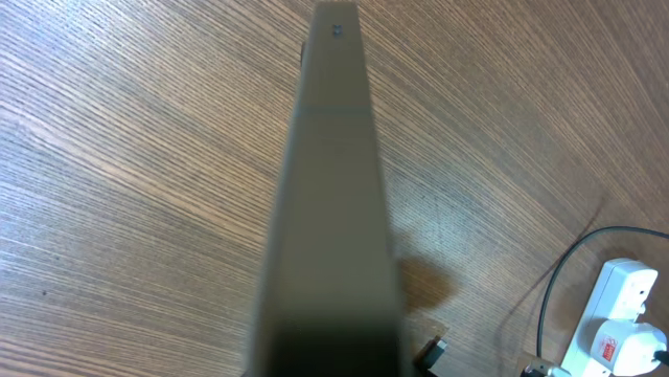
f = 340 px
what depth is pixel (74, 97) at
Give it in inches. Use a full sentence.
The distance from the camera to pixel (74, 97) is 7.1 in.

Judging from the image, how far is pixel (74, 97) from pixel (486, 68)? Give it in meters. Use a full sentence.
The Euclidean distance from pixel (74, 97) to pixel (486, 68) measures 0.263 m.

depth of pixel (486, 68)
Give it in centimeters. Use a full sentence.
From the viewpoint of this photo, pixel (486, 68) is 24.7 cm away.

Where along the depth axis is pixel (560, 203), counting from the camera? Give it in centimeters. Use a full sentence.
Seen from the camera, pixel (560, 203) lies at a depth of 31.5 cm.

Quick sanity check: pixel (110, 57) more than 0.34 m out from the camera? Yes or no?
no

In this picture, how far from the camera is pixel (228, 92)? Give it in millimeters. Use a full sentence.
The depth of pixel (228, 92) is 201 mm.

